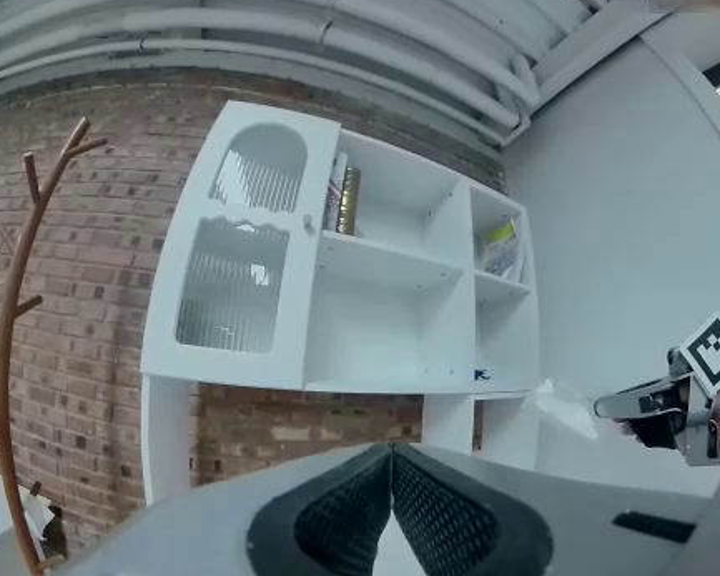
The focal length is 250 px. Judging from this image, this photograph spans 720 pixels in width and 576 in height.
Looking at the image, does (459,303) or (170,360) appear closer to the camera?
(170,360)

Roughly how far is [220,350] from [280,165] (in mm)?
410

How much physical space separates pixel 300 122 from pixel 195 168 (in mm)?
274

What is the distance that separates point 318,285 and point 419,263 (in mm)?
303

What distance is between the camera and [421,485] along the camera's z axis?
2.91 inches

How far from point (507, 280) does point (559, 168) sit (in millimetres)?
875

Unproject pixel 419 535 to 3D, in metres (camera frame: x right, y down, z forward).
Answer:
(0.021, 0.094, 0.067)

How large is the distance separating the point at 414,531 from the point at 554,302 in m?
1.218

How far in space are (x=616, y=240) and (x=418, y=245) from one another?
815 mm

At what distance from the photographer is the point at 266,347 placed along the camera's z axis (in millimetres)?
438

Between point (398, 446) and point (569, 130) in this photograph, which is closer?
point (398, 446)

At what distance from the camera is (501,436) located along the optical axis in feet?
2.242

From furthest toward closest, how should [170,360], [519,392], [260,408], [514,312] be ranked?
[514,312] > [260,408] > [519,392] > [170,360]

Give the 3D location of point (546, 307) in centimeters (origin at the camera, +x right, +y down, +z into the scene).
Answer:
(85.5, 6.8, 97.4)

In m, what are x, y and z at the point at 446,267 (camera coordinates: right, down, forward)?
(0.222, -0.057, 0.625)

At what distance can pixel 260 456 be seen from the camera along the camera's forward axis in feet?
2.076

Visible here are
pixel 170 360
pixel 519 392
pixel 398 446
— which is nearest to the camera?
pixel 398 446

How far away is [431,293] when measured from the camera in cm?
78.1

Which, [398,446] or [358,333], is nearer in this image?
[398,446]

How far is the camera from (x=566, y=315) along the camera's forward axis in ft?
2.859

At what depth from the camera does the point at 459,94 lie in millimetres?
970

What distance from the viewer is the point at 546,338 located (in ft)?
3.078

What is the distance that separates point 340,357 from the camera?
2.330ft
